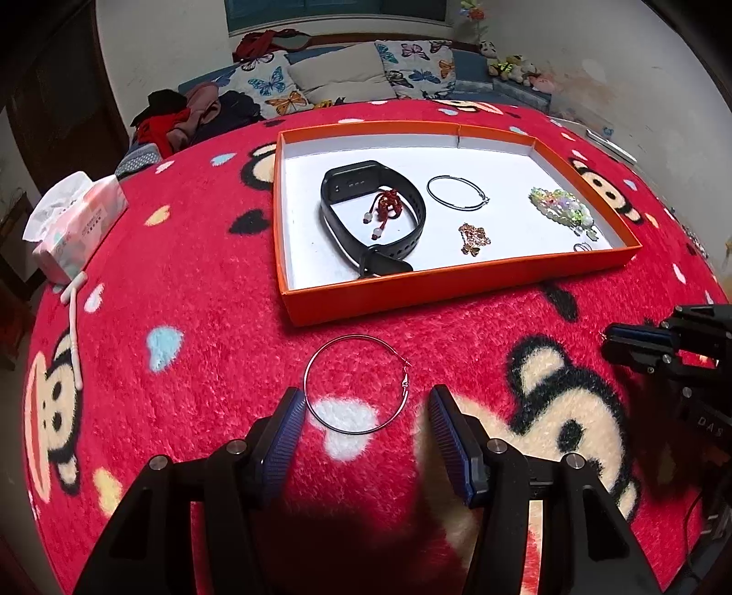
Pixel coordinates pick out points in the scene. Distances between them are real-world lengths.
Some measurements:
(1) How much distance lies between the spot at pixel (369, 374) and the spot at pixel (514, 319), point to point?
Solution: ~8.9cm
(2) How much distance lies between the spot at pixel (199, 333) and the spot at pixel (395, 217), point to point?
Solution: ~14.7cm
(3) How much distance lies between the spot at pixel (401, 461) and the spot at pixel (171, 473), point to point?
Solution: ~9.1cm
(4) Which of these two is further from the camera: the spot at pixel (401, 461), the spot at pixel (171, 473)?
Solution: the spot at pixel (401, 461)
(5) How far away does the spot at pixel (369, 374) sit from the point where this was shot?
Solution: ~13.2cm
(6) The spot at pixel (199, 333) — depth?
Solution: ~14.3cm
(7) Which one is farther, camera-wise: the spot at pixel (514, 319) or the spot at pixel (395, 217)?
Solution: the spot at pixel (395, 217)
